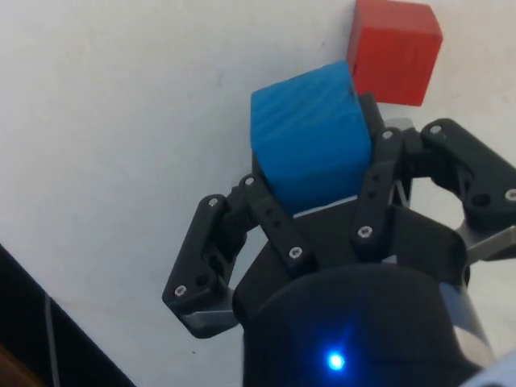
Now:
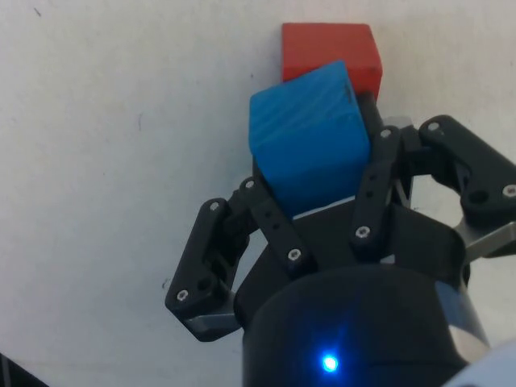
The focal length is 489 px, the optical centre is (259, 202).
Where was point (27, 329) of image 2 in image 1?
[77, 268]
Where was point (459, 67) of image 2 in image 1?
[501, 52]
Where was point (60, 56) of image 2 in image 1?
[163, 9]
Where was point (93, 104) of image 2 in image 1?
[183, 56]
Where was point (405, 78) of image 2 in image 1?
[454, 58]
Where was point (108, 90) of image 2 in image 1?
[198, 45]
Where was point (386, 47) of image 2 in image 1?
[442, 28]
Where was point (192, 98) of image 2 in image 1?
[268, 59]
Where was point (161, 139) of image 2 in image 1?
[234, 94]
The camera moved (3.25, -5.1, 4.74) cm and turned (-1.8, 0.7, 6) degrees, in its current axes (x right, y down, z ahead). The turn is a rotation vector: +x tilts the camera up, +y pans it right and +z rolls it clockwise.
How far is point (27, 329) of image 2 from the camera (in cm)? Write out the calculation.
Match in image 1: (77, 268)
Lens distortion: small
Without the rotation = (77, 268) rotated by (1.8, -0.7, -6) degrees = (78, 272)
Shift in y = 272 - 329 = -57 px
Pixels from centre = 272 - 202 = 70 px
Depth = (focal length * move down - pixels from centre * move ahead) / shift = (489 * (-5.1) - 70 * 4.74) / (-57) = (-2493.9 - 331.8) / (-57) = -2825.7 / (-57) = 49.6 cm
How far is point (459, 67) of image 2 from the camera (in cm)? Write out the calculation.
Match in image 1: (501, 52)
Lens distortion: small
Without the rotation = (501, 52) rotated by (1.8, -0.7, -6) degrees = (478, 12)
Shift in y = 12 - 67 = -55 px
Pixels from centre = 12 - 202 = -190 px
Depth = (focal length * move down - pixels from centre * move ahead) / shift = (489 * (-5.1) - (-190) * 4.74) / (-55) = (-2493.9 - (-900.6)) / (-55) = -1593.3 / (-55) = 29.0 cm
